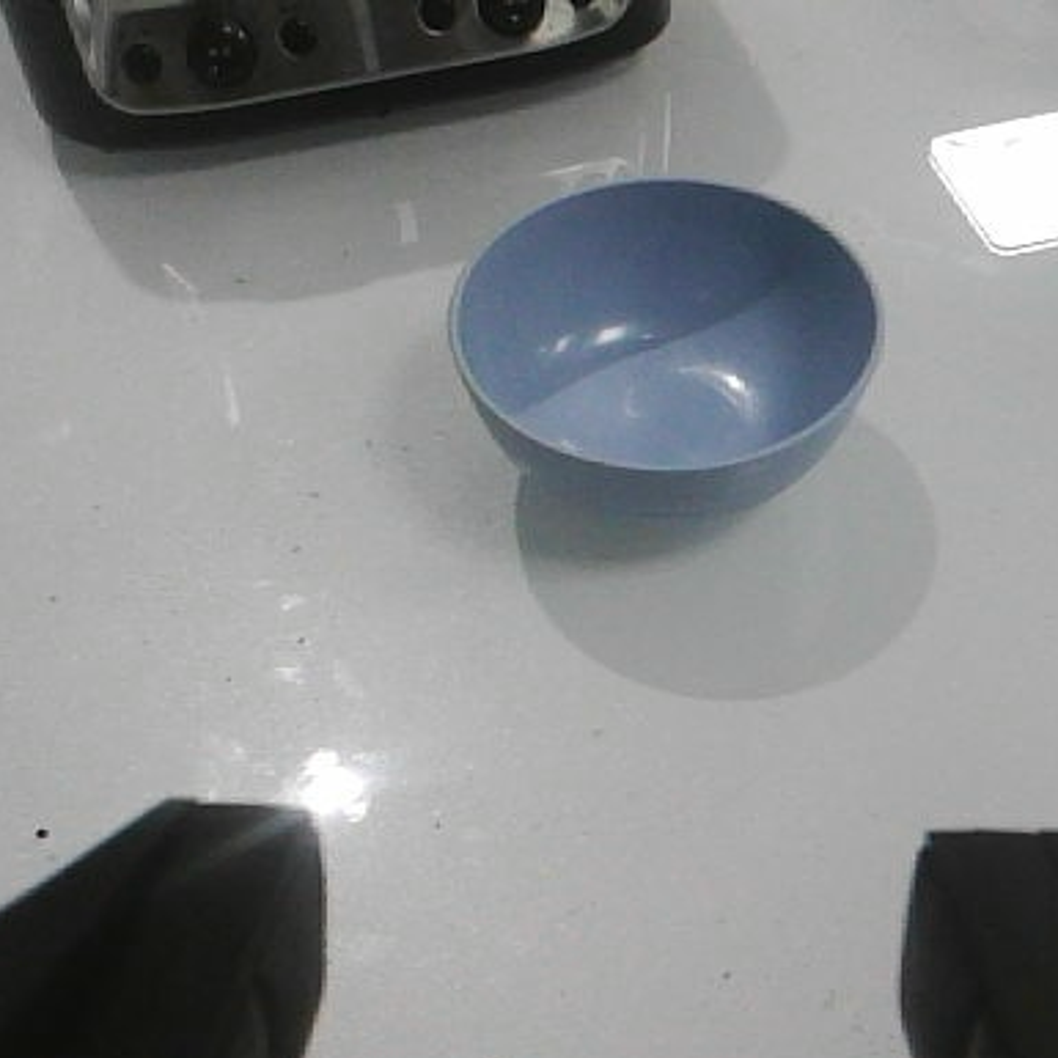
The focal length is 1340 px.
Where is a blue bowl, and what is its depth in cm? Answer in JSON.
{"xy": [666, 336], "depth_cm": 48.1}
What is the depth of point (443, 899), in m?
0.362
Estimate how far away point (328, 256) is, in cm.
52.6
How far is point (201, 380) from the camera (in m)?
0.485
